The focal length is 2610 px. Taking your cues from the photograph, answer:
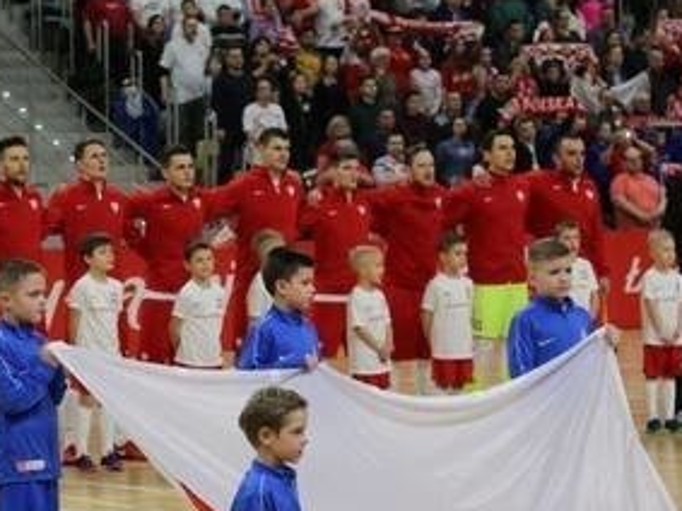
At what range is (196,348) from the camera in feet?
60.0

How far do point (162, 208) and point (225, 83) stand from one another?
10.5m

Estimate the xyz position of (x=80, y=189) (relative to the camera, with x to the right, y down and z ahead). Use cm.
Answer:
(-186, -48, 1867)

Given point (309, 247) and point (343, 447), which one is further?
point (309, 247)

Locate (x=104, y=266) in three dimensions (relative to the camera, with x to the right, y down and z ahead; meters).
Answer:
(-1.60, 0.07, 17.72)

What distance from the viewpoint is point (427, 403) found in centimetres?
1141

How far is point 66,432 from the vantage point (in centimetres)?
1871

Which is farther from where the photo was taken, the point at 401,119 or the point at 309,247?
the point at 401,119

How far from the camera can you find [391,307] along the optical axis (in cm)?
1995

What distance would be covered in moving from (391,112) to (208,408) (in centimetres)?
1848

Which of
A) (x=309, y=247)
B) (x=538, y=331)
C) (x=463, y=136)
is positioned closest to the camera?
(x=538, y=331)

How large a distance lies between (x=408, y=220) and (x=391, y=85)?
9.91 metres

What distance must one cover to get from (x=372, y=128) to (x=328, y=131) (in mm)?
1814

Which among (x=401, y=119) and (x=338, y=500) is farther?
(x=401, y=119)

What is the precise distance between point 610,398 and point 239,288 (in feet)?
23.1

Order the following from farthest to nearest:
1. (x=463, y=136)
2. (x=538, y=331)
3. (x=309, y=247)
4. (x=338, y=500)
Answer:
(x=463, y=136)
(x=309, y=247)
(x=538, y=331)
(x=338, y=500)

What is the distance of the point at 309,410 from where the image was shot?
36.2 ft

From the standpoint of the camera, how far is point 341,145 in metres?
19.8

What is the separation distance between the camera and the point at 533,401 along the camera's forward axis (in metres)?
11.9

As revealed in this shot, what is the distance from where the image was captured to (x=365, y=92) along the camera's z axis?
29.2m

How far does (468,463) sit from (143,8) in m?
19.7

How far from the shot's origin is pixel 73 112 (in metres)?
31.1

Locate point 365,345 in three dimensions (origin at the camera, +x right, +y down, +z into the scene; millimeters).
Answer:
(167, 629, 18228)
